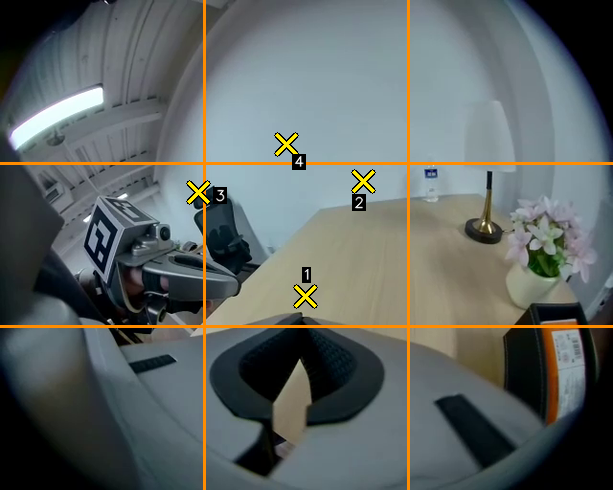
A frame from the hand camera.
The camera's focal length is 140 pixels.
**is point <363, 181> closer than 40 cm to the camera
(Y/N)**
N

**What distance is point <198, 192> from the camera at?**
161.7 cm

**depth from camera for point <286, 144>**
84.9 cm

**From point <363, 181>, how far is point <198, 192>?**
199.7 cm

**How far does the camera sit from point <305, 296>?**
36.0 cm

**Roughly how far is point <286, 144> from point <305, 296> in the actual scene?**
94.5 cm

